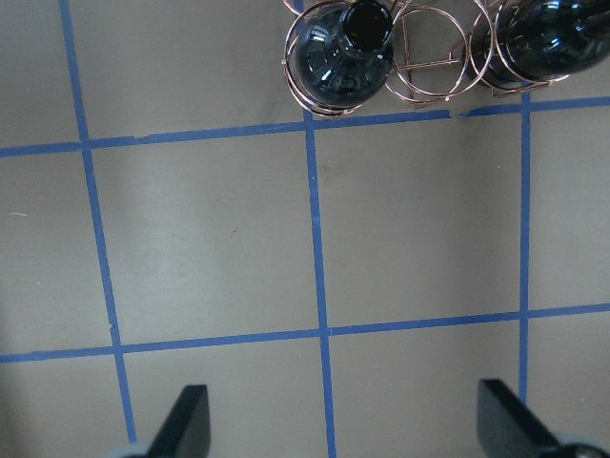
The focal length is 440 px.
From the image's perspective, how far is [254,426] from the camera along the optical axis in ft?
1.781

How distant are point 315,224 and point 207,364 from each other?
0.213 m

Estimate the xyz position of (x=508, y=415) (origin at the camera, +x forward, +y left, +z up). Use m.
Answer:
(0.122, -0.055, -0.053)

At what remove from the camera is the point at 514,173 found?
493 millimetres

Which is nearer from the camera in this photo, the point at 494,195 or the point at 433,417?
the point at 494,195

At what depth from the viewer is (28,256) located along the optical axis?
49.9cm

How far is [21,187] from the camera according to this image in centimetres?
48.6

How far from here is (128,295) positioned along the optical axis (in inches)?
20.07

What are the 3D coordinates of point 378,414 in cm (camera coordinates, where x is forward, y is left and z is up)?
(54.3, -8.4, -23.2)

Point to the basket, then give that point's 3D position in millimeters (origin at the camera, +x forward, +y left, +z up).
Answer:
(432, 58), at (470, -130, 179)

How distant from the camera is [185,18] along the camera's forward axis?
0.458 m

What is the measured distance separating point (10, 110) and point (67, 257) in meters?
0.169

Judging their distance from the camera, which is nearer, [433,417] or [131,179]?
[131,179]

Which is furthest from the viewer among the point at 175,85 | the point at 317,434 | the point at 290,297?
the point at 317,434

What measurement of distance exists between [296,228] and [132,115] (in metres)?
0.216

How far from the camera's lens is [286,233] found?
50.1cm

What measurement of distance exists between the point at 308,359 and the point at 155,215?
0.245 meters

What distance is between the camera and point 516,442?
0.117 meters
